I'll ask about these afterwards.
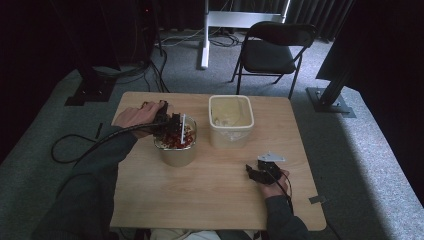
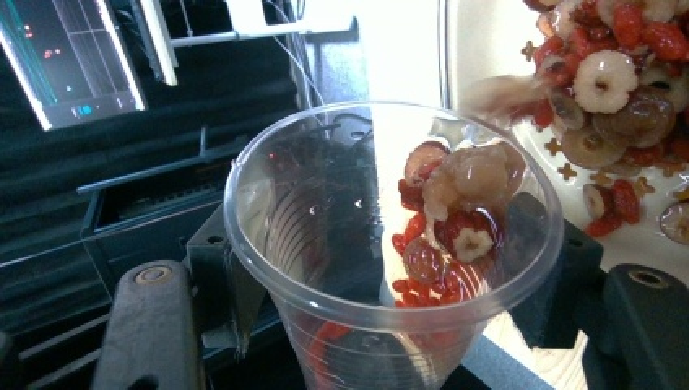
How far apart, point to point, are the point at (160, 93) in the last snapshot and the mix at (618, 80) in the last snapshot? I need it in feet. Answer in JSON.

{"result_ft": 6.8}

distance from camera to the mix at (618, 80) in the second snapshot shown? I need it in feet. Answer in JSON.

{"result_ft": 0.3}

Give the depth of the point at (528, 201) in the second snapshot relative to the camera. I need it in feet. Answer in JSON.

{"result_ft": 0.3}

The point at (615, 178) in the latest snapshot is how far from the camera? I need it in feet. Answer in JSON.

{"result_ft": 0.4}

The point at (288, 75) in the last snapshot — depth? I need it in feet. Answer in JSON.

{"result_ft": 7.0}

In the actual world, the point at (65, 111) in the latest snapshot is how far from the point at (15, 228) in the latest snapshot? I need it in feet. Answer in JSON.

{"result_ft": 2.6}

